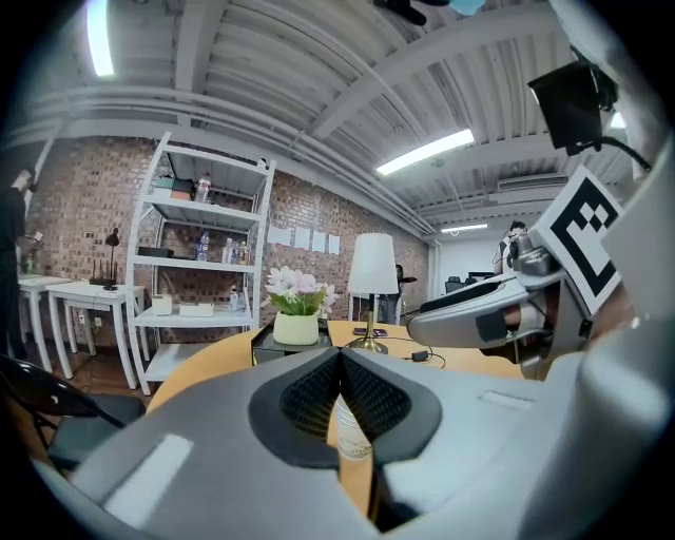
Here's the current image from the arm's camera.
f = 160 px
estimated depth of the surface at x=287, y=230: 1.935m
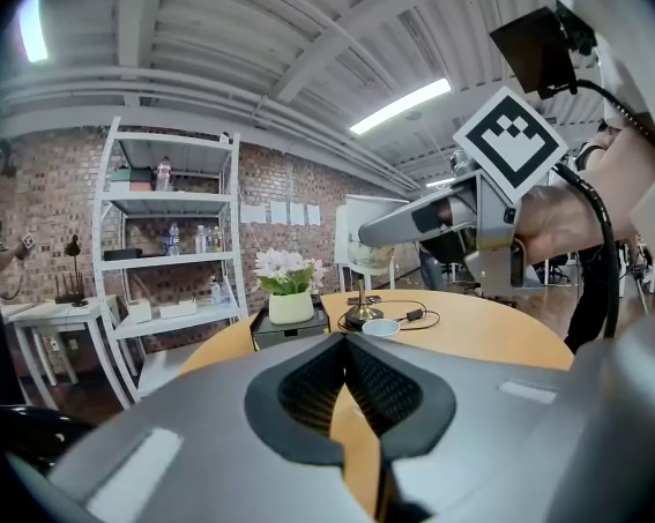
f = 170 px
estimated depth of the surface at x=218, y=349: 0.428m
